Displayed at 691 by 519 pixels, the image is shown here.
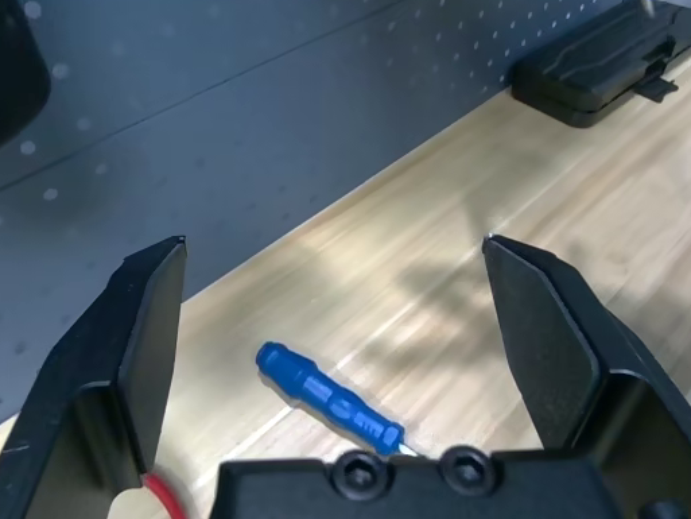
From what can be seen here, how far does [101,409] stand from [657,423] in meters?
0.082

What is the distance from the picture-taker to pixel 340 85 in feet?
1.056

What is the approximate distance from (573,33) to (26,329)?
51.0cm

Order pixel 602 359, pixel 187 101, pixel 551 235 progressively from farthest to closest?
1. pixel 551 235
2. pixel 187 101
3. pixel 602 359

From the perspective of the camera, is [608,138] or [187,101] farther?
[608,138]

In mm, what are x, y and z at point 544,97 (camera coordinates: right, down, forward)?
(171, -139, 458)

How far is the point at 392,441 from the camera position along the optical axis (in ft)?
0.840

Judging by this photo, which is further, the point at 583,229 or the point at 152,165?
the point at 583,229

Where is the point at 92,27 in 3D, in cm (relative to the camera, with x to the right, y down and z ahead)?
(-10.1, -9.2, 20.3)

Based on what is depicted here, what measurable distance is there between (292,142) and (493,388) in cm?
18.0

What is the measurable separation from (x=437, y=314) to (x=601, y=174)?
19.2 centimetres

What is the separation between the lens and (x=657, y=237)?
0.365m

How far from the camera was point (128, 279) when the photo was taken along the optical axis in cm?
9.9

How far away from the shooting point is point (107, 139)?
23.1cm

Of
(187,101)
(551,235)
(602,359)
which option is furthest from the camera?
(551,235)

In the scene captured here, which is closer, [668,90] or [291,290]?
[291,290]

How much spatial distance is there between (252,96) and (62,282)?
0.134 m

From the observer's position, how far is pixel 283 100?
29.5 cm

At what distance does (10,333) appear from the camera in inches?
9.71

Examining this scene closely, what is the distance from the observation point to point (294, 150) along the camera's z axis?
1.057ft

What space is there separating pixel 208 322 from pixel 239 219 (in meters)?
0.066

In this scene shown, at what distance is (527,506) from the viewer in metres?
0.059

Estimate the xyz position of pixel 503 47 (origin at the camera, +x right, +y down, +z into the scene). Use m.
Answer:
(0.130, -0.175, 0.439)
